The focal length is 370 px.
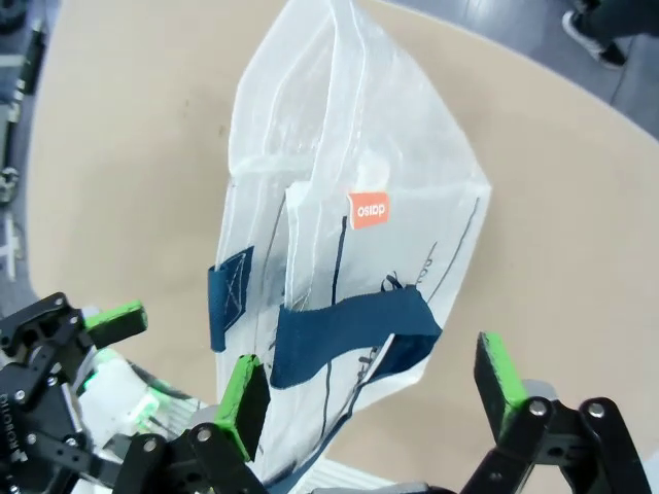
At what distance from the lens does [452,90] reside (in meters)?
0.33

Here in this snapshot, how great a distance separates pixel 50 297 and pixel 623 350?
590 millimetres

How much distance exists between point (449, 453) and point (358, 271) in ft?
1.41

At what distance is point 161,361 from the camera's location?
0.54m

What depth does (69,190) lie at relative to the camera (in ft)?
1.54

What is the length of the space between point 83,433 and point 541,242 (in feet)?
1.38

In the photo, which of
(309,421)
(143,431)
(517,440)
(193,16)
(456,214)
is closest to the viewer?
(517,440)

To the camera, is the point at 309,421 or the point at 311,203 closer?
the point at 311,203

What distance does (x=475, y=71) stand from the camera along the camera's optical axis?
321mm

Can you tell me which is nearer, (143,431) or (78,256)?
(78,256)

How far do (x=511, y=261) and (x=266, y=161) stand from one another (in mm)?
318

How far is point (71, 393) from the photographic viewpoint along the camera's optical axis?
0.491ft

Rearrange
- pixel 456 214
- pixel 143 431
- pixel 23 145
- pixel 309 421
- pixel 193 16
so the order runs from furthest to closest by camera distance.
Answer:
pixel 23 145 → pixel 143 431 → pixel 193 16 → pixel 456 214 → pixel 309 421

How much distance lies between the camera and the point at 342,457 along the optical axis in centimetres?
51.7

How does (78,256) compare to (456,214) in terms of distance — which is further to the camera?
(78,256)

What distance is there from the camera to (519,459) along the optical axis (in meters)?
0.07

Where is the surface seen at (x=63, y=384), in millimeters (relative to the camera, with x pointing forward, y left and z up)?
(148, 136, -66)

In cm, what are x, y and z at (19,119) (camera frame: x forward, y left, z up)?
(154.1, 183.5, 79.7)

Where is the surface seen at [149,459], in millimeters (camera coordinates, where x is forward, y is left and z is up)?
(80, 48, -54)

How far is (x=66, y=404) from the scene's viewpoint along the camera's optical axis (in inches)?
5.53

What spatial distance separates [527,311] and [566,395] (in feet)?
0.51

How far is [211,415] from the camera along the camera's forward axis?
4.09 inches

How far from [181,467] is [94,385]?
0.77 metres
